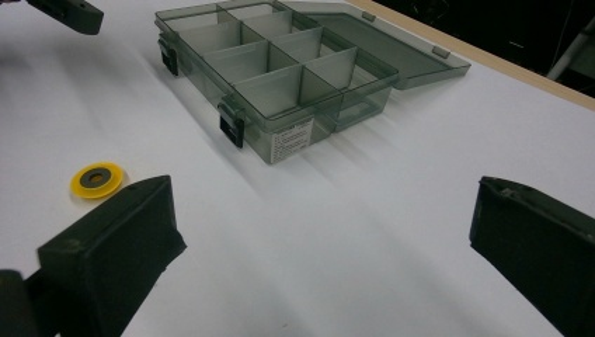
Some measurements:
### Please tell me the depth of the spot at (x=542, y=91) as seen from the camera. (Unit: cm) Tell me briefly.
32 cm.

### What's the camera depth reading for the spot at (x=94, y=115)? (Unit: cm) Tell me briefly.
It's about 24 cm away.

### What's the camera's distance to the spot at (x=107, y=24)? (Unit: cm) Tell me briefly.
The depth is 35 cm.

### what is distance of the spot at (x=194, y=83) to the camera
(Unit: cm) Tell me briefly.
About 28 cm from the camera.

